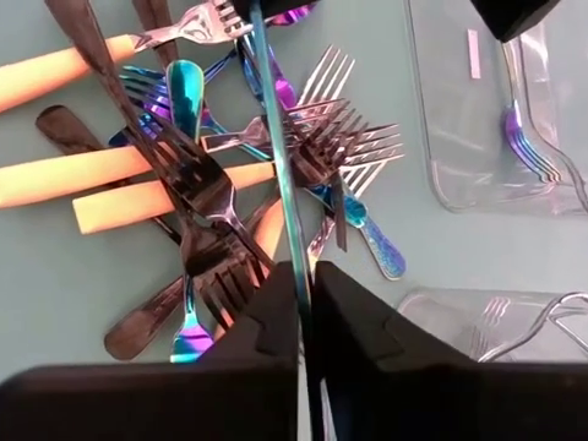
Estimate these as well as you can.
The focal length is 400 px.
camera depth of the point at (20, 165):
0.173 m
lens-to-iridescent fork seen at (520, 135) distance:
0.350 m
depth diff the point at (467, 254) - the point at (71, 303):
0.124 m
distance camera to the point at (5, 124):
0.187 m
the point at (163, 65) depth from viewpoint:
0.212 m
depth to the point at (468, 45):
0.328 m
measured depth of the point at (47, 82):
0.182 m
